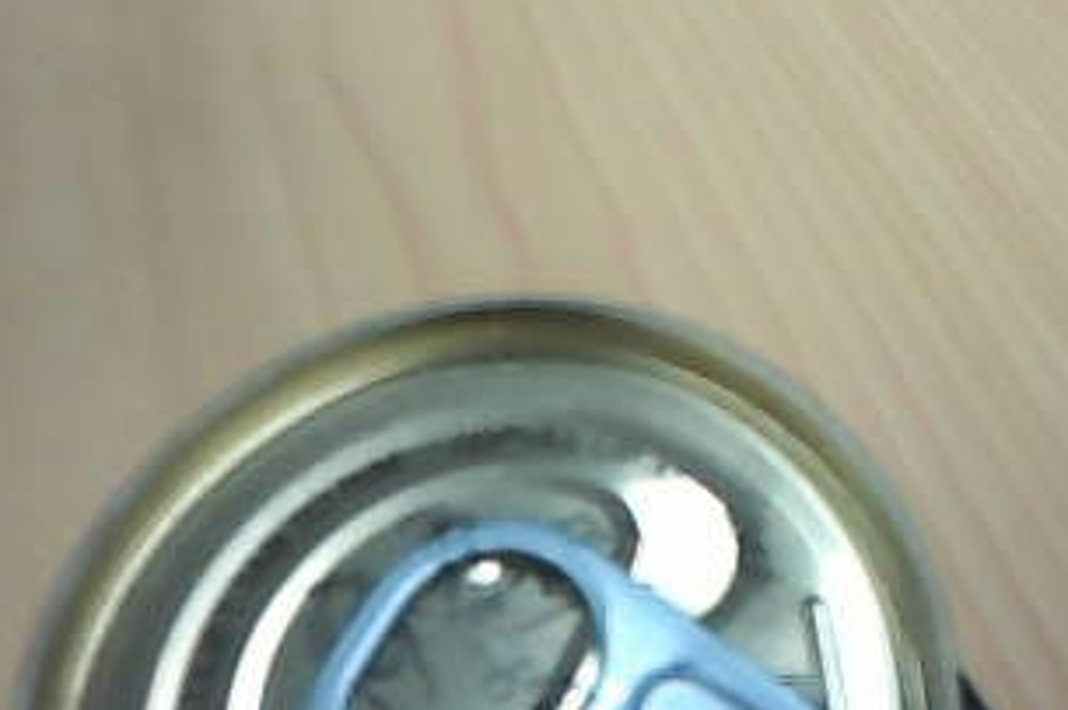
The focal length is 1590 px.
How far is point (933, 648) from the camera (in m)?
0.10
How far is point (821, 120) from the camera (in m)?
0.25
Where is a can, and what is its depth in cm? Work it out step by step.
Location: (516, 638)
Endpoints: (40, 634), (947, 634)
Span in the image = 947 - 40 = 907 px
True span ≈ 5.9 cm
Distance = focal length · true span / span in the image = 1590 · 5.9 / 907 = 10.3 cm
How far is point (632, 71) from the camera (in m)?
0.27
